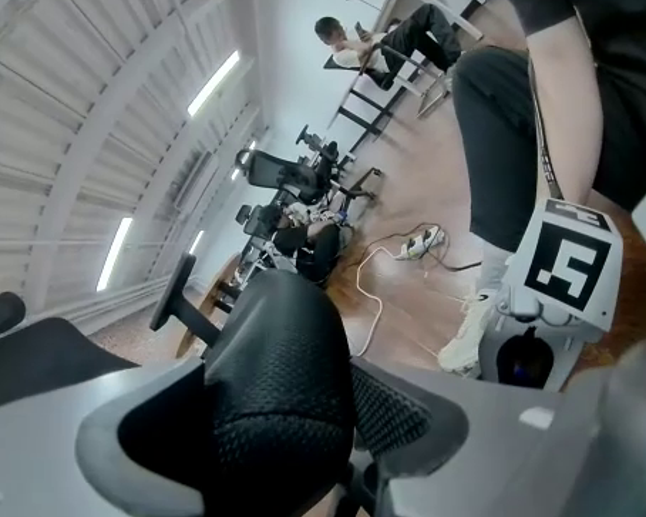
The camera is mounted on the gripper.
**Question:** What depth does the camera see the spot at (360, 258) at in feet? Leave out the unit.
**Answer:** 4.7

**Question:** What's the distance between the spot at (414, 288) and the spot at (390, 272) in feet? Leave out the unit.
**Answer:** 0.7

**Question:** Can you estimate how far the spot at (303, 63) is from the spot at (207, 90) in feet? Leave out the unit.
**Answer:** 5.9

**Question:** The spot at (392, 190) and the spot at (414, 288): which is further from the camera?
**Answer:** spot at (392, 190)

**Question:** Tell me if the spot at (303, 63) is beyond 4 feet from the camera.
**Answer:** Yes.

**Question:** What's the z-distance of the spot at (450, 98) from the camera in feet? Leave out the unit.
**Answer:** 4.3

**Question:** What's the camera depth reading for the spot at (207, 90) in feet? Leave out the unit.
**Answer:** 7.3

